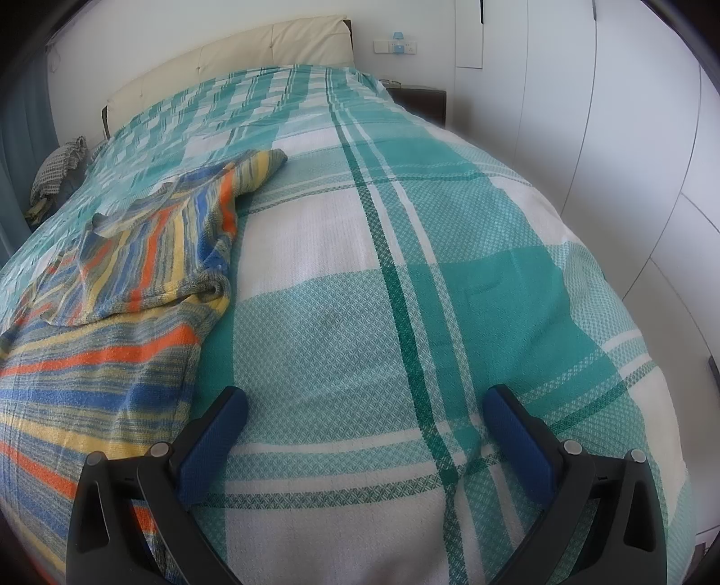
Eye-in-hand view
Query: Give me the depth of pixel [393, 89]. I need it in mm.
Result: 1050
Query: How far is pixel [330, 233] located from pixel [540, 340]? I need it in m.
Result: 0.112
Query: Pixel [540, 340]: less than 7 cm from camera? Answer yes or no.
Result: no
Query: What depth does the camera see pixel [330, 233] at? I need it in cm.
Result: 14.0
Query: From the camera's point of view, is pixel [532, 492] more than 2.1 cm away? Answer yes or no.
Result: yes
